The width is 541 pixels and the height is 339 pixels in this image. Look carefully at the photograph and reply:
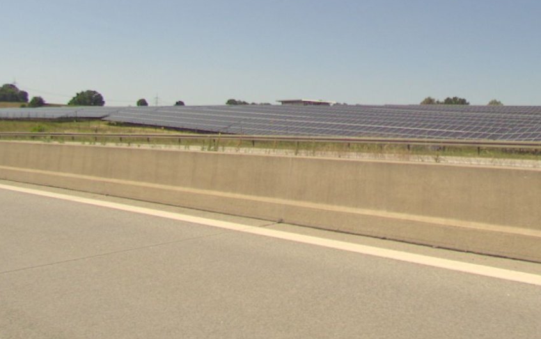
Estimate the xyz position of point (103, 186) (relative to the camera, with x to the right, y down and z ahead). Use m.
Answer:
(-3.13, 0.29, 12.80)

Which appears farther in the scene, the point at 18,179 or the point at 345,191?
the point at 18,179

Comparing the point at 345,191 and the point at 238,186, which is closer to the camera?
the point at 345,191

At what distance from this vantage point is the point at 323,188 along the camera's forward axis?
27.7 feet

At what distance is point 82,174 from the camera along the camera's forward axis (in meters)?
13.5

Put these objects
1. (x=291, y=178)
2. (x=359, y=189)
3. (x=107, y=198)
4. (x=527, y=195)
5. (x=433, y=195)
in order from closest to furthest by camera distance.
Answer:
(x=527, y=195)
(x=433, y=195)
(x=359, y=189)
(x=291, y=178)
(x=107, y=198)

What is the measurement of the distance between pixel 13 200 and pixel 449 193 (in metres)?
8.45

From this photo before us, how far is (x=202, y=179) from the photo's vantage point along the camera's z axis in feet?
34.4

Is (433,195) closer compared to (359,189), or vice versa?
(433,195)

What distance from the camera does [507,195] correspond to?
21.0ft

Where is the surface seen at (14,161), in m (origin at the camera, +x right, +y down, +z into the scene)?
(-6.00, -0.24, 16.22)

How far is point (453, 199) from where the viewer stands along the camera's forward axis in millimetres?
6931

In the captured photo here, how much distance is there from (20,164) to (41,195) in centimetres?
300

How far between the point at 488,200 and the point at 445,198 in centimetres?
54

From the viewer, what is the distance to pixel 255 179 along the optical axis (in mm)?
9524

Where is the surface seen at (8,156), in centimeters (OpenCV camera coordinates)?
(-625, -35, 1654)

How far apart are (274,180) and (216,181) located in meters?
1.34

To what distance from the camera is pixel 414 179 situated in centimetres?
735

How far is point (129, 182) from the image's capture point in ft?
39.9

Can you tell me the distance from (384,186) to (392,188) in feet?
0.45

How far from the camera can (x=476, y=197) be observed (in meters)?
6.72

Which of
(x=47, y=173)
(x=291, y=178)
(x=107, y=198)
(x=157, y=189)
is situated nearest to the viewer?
(x=291, y=178)

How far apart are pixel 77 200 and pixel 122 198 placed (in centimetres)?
86
